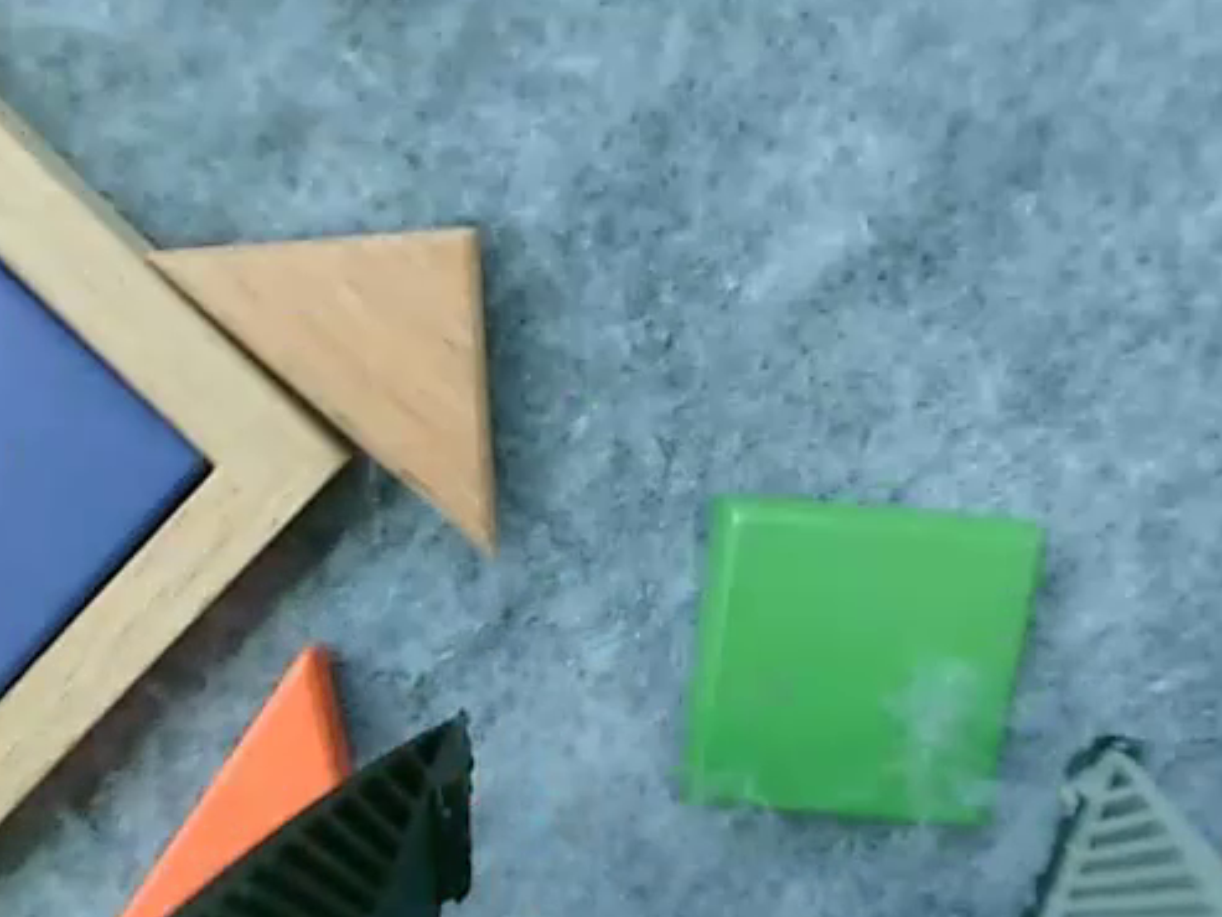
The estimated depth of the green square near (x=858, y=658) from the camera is 0.125 m.
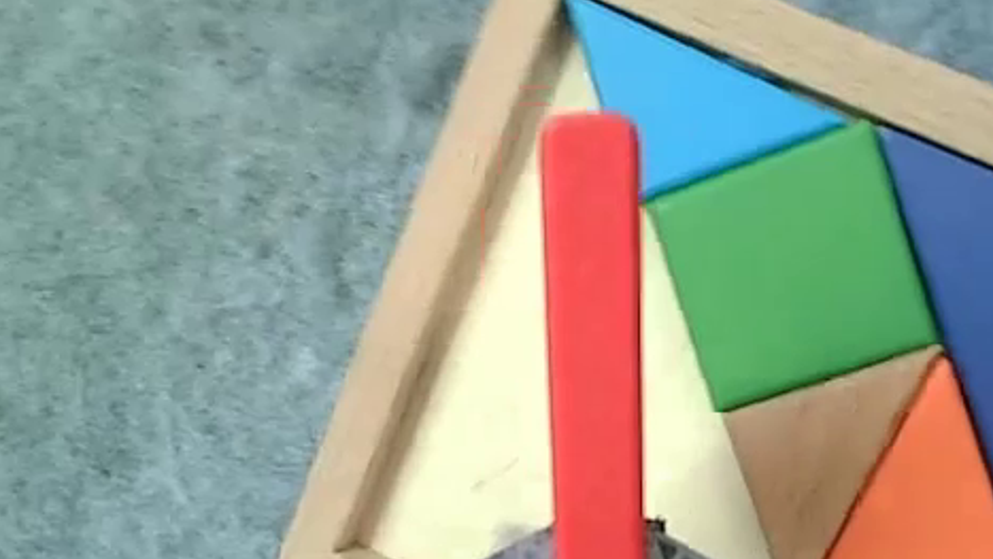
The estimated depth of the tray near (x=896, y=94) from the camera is 0.131 m.
